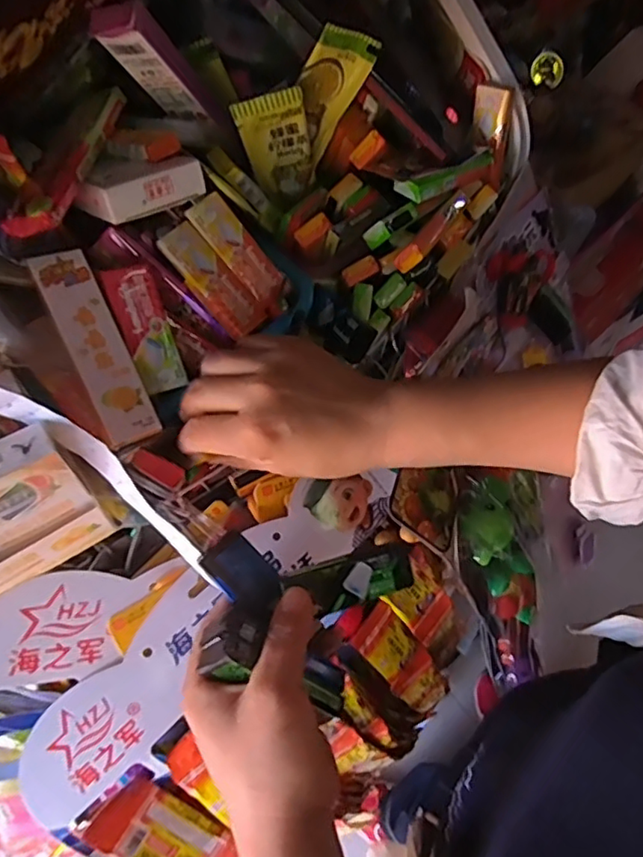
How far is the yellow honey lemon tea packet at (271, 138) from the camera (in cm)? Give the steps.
Edges: (263, 94), (296, 201)
Physical size: about 8.0 cm
Size in pixels = sqrt((296 - 263)^2 + (201 - 94)^2) = 112 px
Focal length: about 580 px
Distance = focal length * physical size / size in pixels = 580 * 8.0 / 112 = 41.4 cm
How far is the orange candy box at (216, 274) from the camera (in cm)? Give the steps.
Edges: (167, 231), (254, 331)
Physical size: about 9.0 cm
Size in pixels = sqrt((254 - 167)^2 + (331 - 231)^2) = 133 px
Distance = focal length * physical size / size in pixels = 580 * 9.0 / 133 = 39.2 cm
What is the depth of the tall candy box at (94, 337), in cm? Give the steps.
Edges: (34, 257), (121, 448)
Physical size: about 12.7 cm
Size in pixels = sqrt((121 - 34)^2 + (448 - 257)^2) = 210 px
Distance = focal length * physical size / size in pixels = 580 * 12.7 / 210 = 35.1 cm
